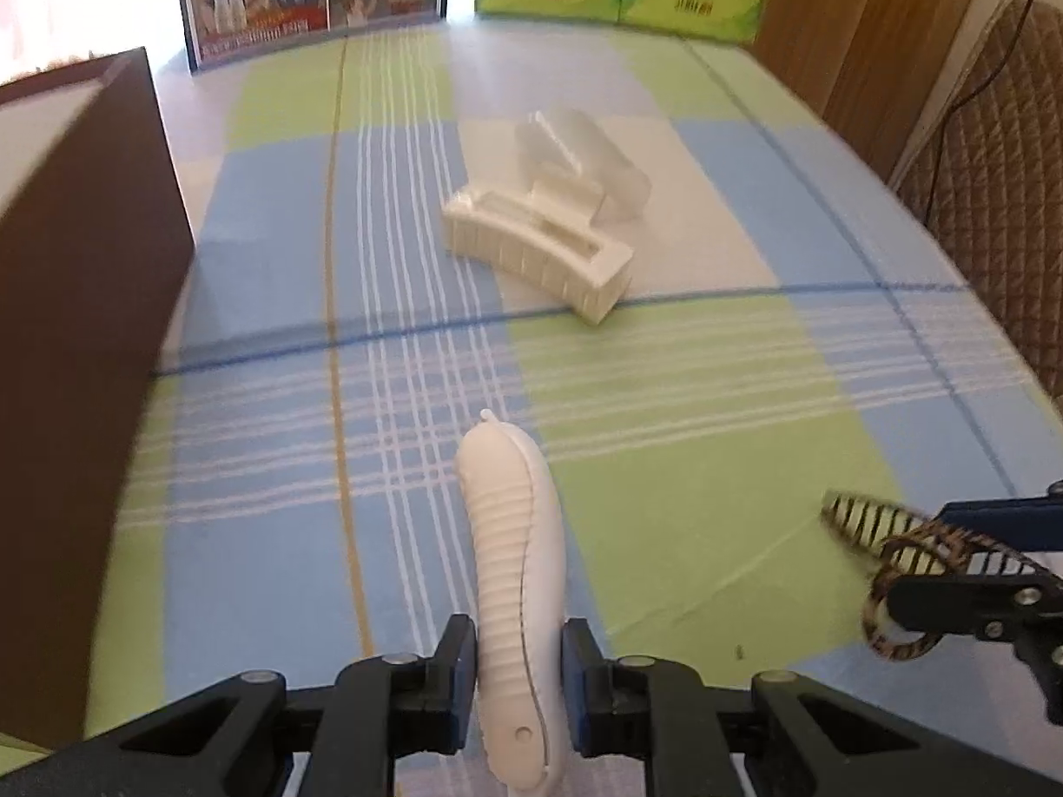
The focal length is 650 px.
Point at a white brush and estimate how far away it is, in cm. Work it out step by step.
Position in the image: (514, 582)
Opposite edges: (477, 612), (566, 603)
Size in pixels = √((566 - 477)² + (612 - 603)²) = 89 px
Physical size ≈ 2.0 cm
Distance from the camera = focal length · physical size / size in pixels = 650 · 2.0 / 89 = 14.6 cm
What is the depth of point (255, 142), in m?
0.338
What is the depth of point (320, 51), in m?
0.414
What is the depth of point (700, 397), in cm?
26.3
